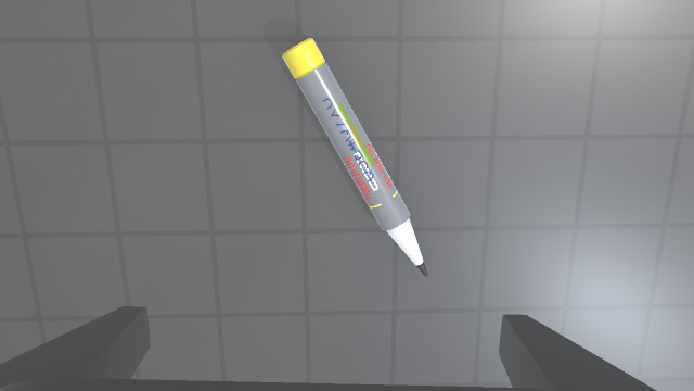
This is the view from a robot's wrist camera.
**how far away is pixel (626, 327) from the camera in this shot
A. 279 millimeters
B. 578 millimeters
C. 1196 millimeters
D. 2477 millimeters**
A

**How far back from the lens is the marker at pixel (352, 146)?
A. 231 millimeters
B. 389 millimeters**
A

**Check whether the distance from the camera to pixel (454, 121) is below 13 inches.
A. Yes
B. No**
A

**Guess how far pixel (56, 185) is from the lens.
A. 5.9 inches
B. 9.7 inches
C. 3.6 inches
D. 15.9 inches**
B

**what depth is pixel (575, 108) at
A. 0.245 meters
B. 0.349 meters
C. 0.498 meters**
A

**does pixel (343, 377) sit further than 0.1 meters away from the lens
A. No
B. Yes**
B

